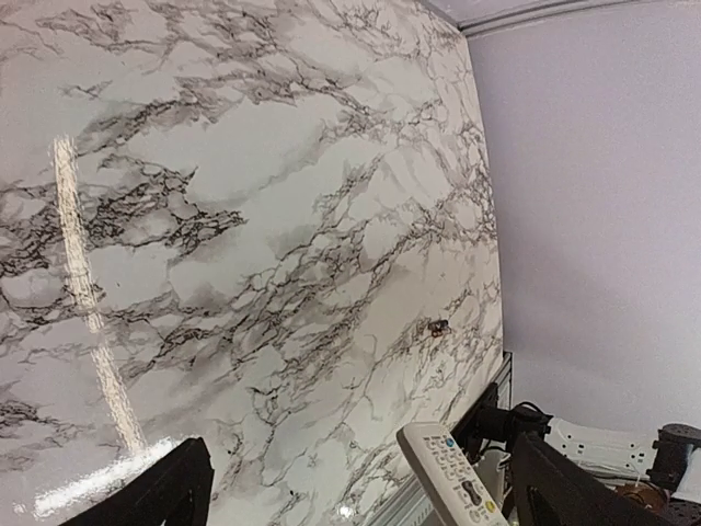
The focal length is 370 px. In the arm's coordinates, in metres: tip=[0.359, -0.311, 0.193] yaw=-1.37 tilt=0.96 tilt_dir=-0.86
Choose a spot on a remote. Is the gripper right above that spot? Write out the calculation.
Remote: at (461, 499)
Going straight down, the gripper lands at: (141, 353)
Offset right in the image ≈ 0.108 m
Offset up in the image ≈ -0.085 m
Image right, in the arm's axes = (cos(yaw), sin(yaw)) = (cos(-1.37), sin(-1.37)) = (0.199, -0.980)
Image up, in the arm's axes = (-sin(yaw), cos(yaw)) = (0.980, 0.199)
Move = offset right × image right + offset up × image up = 0.108 × (0.199, -0.980) + (-0.085) × (0.980, 0.199) = (-0.062, -0.123) m
Target = tip + move = (0.359, -0.311) + (-0.062, -0.123) = (0.297, -0.434) m
Length of the move = √((-0.062)² + (-0.123)²) = 0.138 m
Lined up (within 0.02 m)? 0.138 ≥ 0.02, so no
